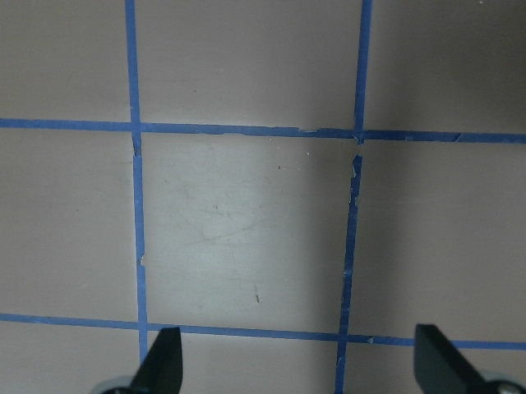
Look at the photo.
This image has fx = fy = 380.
Next target the blue tape lines seen at (246, 130): what gripper-frame move gets the fingertips there? [cm] Number only. Positive means left and up and forward.
[3.5, 10.2, 25.8]

